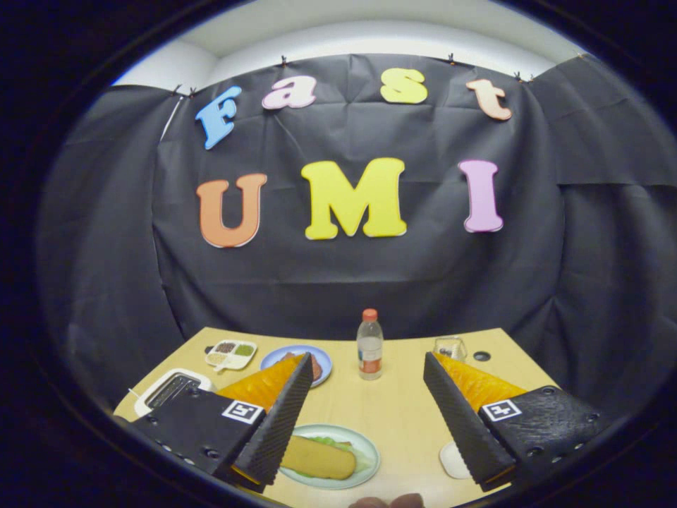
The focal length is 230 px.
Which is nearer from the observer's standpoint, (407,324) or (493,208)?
(493,208)

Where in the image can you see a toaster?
[171,389]

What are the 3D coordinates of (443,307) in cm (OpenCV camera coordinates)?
(40.1, 24.0, 78.6)

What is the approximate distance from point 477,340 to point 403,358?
258 millimetres

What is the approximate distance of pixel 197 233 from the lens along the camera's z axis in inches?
32.13

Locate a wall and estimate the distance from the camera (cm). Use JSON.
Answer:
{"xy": [364, 282], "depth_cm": 80.4}

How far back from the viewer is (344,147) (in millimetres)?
722

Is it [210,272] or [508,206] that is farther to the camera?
[210,272]

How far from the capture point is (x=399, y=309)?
2.638 feet

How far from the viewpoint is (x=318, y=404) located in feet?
1.35

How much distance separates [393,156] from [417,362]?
762 millimetres

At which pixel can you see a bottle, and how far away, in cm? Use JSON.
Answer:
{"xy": [369, 346], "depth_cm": 47.7}

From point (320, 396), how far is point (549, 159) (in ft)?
4.14

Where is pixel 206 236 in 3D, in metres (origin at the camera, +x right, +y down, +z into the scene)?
(-0.550, -0.086, 0.818)

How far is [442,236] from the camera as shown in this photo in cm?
73.2

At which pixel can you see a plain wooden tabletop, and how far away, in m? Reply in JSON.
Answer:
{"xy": [399, 409], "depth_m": 0.369}

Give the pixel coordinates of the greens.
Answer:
[324,440]

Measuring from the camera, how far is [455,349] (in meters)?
0.47

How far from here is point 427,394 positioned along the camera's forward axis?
40.4cm

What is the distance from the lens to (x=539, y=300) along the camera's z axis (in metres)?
0.68

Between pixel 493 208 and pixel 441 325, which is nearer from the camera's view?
pixel 493 208

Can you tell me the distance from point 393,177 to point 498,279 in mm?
610
